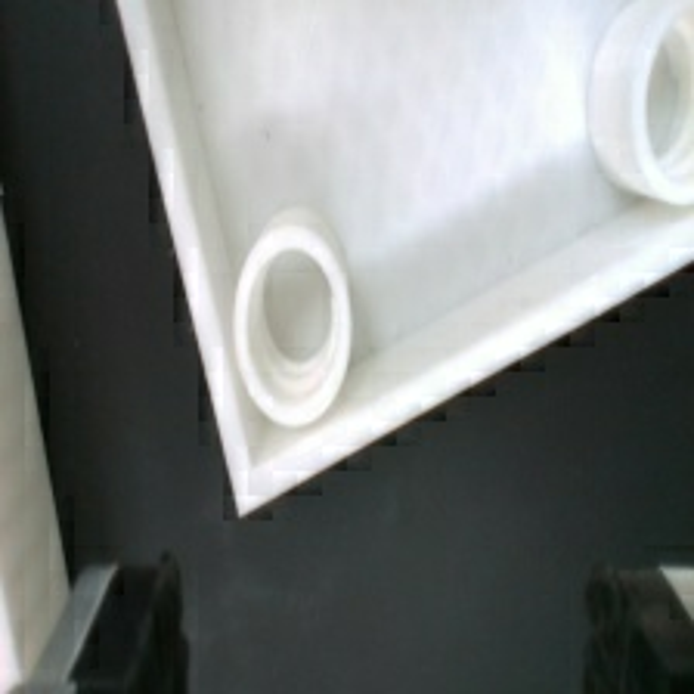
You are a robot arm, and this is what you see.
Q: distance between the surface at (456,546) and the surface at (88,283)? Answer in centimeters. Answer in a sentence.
From the surface at (456,546) to the surface at (88,283) it is 13.5 centimeters.
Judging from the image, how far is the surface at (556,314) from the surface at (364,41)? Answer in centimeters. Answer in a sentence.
The real-world distance between the surface at (556,314) and the surface at (364,41) is approximately 7.1 centimeters.
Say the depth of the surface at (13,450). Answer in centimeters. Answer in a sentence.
The camera is separated from the surface at (13,450) by 15.0 centimeters.
